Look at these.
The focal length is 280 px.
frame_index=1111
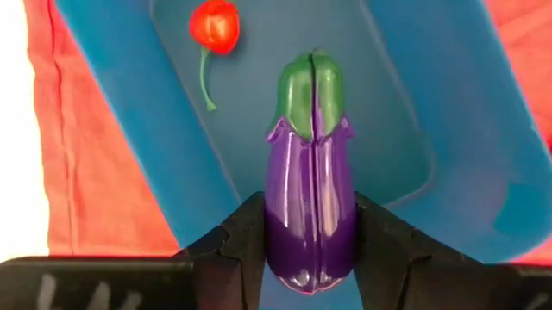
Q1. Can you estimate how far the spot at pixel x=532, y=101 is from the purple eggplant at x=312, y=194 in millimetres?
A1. 143 millimetres

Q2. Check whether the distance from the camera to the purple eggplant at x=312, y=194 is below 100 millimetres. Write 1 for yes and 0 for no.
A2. 1

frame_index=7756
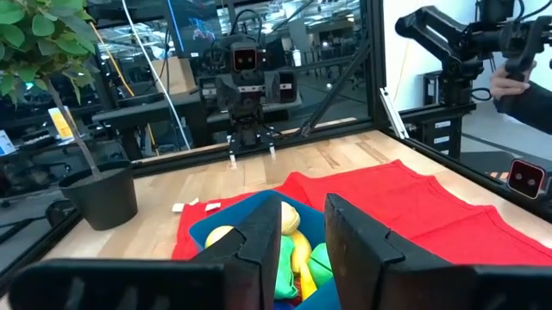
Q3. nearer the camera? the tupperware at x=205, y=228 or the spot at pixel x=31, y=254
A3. the tupperware at x=205, y=228

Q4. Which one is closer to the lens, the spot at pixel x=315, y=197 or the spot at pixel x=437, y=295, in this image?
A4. the spot at pixel x=437, y=295

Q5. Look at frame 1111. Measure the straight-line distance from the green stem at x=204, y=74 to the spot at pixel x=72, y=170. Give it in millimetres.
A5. 95 millimetres

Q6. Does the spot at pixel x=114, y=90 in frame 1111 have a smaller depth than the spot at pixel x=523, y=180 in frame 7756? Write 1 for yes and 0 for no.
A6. 1

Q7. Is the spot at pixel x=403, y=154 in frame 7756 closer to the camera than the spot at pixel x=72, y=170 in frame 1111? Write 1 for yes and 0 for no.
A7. 0

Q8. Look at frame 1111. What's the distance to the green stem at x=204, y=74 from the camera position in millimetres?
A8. 152 millimetres

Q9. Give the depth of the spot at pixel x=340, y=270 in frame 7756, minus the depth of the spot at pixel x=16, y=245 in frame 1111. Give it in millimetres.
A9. -80 millimetres

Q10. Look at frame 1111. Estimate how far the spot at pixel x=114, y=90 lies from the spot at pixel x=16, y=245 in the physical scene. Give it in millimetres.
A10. 145 millimetres

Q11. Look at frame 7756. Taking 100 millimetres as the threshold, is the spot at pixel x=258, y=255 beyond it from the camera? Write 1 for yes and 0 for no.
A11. 0

